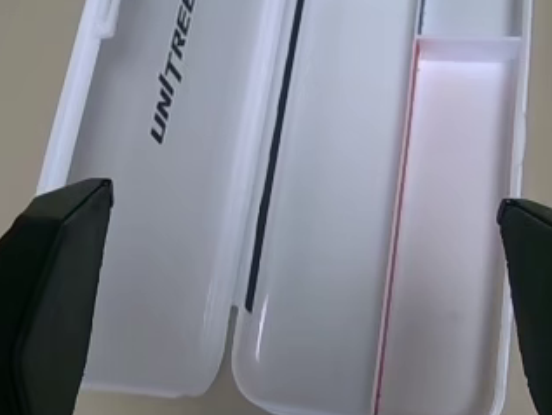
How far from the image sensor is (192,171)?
0.738 feet

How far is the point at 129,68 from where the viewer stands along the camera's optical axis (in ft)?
0.649

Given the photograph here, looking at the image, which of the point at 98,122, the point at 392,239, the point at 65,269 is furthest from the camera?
the point at 392,239

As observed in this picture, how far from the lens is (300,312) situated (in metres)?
0.237

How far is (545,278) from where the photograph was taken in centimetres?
10.4

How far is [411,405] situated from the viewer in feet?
0.726

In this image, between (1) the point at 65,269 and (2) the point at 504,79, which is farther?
(2) the point at 504,79

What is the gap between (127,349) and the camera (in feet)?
0.645

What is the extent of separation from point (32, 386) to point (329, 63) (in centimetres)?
20.2

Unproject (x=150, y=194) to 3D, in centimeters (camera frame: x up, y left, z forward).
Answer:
(0.4, 3.8, 20.7)

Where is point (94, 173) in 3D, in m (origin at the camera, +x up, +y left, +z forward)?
(0.009, 0.049, 0.185)

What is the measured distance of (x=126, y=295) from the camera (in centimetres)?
19.7

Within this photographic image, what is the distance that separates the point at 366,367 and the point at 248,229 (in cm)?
6.2

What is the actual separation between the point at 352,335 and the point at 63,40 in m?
0.182

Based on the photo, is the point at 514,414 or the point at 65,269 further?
the point at 514,414

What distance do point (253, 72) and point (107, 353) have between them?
118 millimetres

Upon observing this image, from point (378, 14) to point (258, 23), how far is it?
0.047m

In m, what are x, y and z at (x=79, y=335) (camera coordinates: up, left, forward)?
(-0.019, 0.030, 0.104)

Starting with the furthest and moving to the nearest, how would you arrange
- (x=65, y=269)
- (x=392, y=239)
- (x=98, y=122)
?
(x=392, y=239) → (x=98, y=122) → (x=65, y=269)

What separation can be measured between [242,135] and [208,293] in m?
0.059

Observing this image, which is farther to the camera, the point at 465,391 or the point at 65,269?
the point at 465,391

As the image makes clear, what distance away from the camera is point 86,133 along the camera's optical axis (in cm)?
18.2

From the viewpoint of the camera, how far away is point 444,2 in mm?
261
